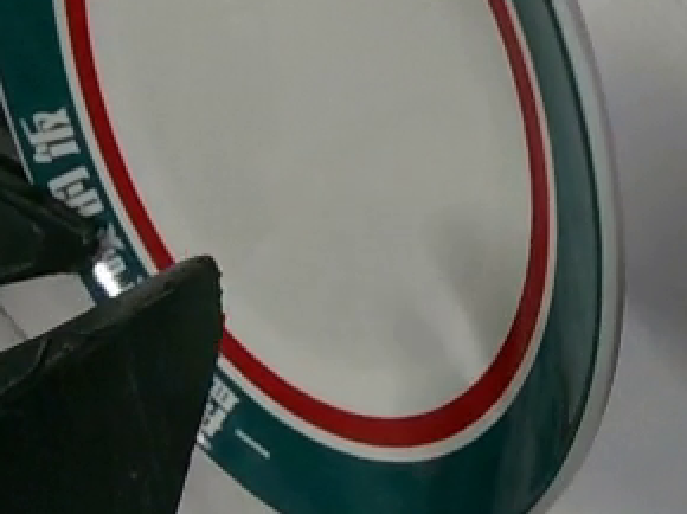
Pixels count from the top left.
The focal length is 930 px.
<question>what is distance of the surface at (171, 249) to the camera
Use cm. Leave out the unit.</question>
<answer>25.8</answer>
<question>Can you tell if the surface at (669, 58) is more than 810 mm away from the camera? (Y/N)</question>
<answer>N.</answer>
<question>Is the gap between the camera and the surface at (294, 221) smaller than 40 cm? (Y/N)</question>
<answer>Y.</answer>
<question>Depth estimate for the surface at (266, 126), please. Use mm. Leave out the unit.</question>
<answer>214</answer>
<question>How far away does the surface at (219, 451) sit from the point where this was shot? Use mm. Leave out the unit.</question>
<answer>249</answer>
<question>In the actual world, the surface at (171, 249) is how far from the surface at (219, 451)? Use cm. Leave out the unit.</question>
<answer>5.4</answer>
